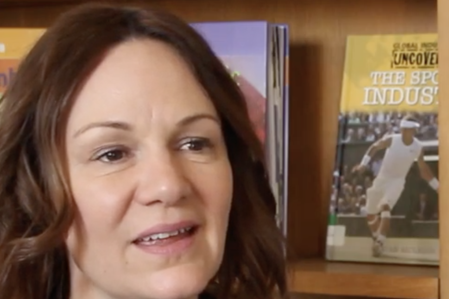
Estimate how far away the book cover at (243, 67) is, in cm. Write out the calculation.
Endpoints: (191, 23), (263, 144)
Actual size ≈ 12.4 cm
Size in pixels = √((263 − 191)² + (144 − 23)²) = 141 px
Focal length ≈ 1750 px
Depth = focal length × actual size ÷ size in pixels = 1750 × 12.4 ÷ 141 = 153.9 cm
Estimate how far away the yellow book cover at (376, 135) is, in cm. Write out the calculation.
Endpoints: (383, 34), (381, 263)
Actual size ≈ 20.3 cm
Size in pixels = √((383 − 381)² + (263 − 34)²) = 229 px
Depth = focal length × actual size ÷ size in pixels = 1750 × 20.3 ÷ 229 = 155.1 cm
